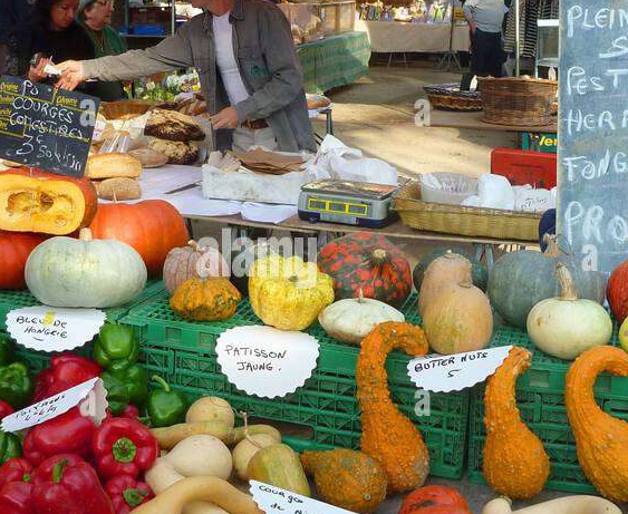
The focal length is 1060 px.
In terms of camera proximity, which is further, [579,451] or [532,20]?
[532,20]

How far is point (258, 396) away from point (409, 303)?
56cm

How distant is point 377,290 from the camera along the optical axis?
2.91 metres

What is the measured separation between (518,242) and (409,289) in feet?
2.78

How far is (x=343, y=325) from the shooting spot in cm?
270

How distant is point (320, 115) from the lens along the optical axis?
32.2 feet

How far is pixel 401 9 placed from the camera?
85.4ft

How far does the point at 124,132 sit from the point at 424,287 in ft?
11.1

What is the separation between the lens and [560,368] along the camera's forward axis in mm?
2549

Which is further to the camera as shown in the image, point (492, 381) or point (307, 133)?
point (307, 133)

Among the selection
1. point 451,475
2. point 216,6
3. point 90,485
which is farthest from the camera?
point 216,6

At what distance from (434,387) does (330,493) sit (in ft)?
1.13

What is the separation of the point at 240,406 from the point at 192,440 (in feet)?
1.04

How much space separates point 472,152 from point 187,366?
12.0 metres

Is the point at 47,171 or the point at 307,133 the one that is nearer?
the point at 47,171

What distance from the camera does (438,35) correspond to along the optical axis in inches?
913

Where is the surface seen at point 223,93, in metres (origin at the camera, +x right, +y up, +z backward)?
(-0.55, 0.99, -6.47)

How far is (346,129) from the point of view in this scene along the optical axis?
607 inches

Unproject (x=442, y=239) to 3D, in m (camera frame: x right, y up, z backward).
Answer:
(0.44, 0.06, -3.74)

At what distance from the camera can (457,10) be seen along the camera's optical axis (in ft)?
75.6

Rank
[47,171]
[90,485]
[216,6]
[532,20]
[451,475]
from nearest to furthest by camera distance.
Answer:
1. [90,485]
2. [451,475]
3. [47,171]
4. [216,6]
5. [532,20]

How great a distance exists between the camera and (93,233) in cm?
318

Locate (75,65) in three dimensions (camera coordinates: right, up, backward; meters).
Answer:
(-1.41, 1.13, -6.23)
